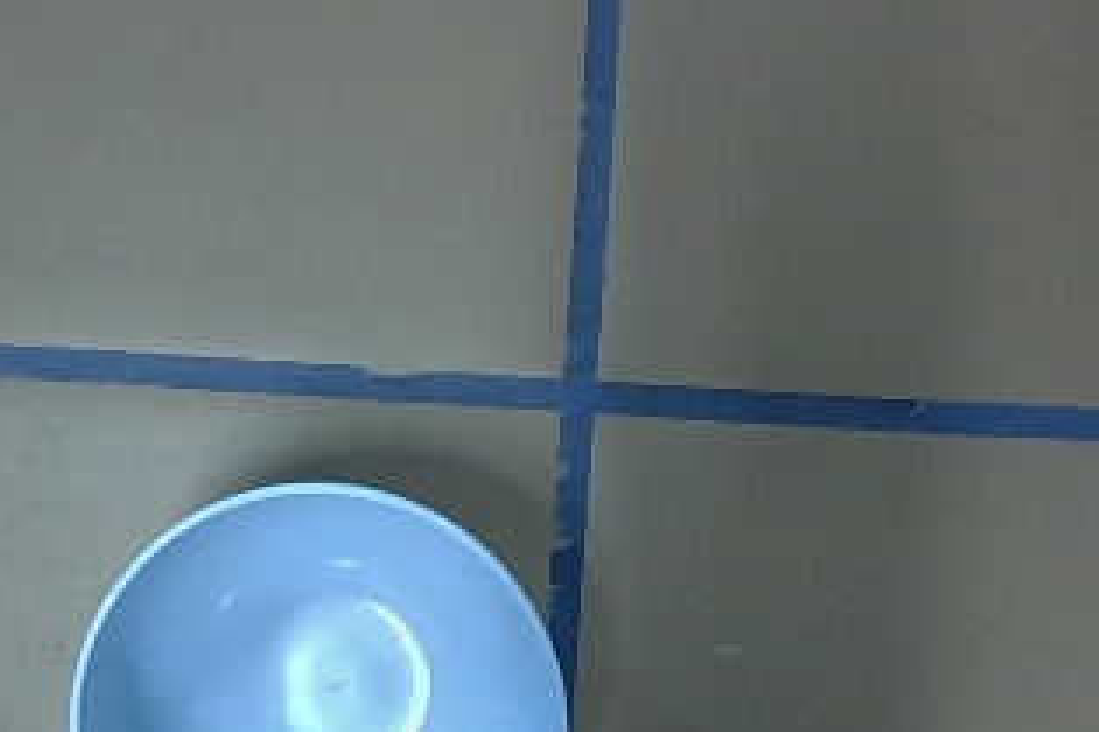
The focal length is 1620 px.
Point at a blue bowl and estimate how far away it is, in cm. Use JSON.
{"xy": [316, 698], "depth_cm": 49.8}
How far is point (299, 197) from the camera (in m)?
0.49
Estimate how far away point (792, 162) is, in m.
0.48
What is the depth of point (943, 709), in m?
0.50
